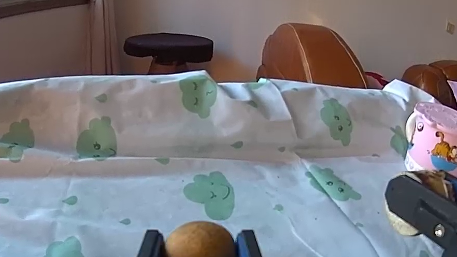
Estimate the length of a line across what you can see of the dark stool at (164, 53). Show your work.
Physical size ≈ 54.9 cm
Opposite edges: (126, 53), (212, 53)
Size in pixels = 212 − 126 = 86 px
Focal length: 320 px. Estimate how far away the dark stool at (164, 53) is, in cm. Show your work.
Depth = focal length × physical size / size in pixels = 320 × 54.9 / 86 = 204.3 cm
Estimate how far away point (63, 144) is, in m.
0.31
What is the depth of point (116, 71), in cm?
227.8
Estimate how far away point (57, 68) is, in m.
1.80
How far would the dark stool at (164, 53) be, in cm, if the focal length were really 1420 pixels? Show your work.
Depth = focal length × physical size / size in pixels = 1420 × 54.9 / 86 = 906.5 cm
